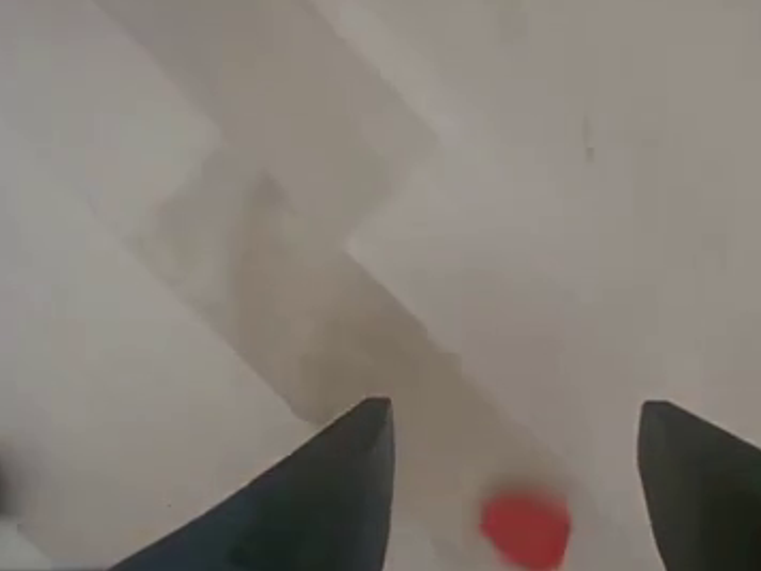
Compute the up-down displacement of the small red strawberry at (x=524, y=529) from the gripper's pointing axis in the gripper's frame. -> Down: 3.1 inches
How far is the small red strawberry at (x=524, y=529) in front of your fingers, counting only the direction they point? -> About 3.3 inches
